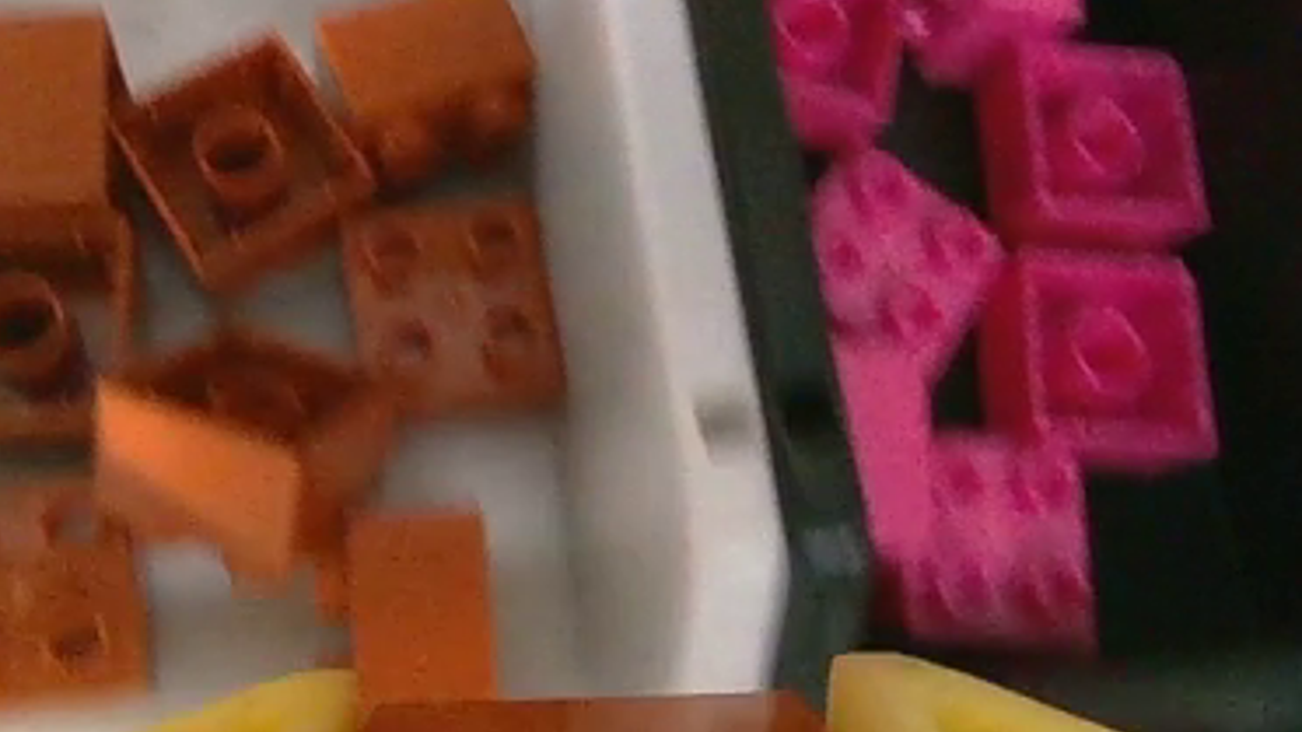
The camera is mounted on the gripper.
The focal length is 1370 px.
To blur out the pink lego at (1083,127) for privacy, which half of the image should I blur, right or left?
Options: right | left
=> right
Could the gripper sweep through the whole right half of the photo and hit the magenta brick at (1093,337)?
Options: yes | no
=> yes
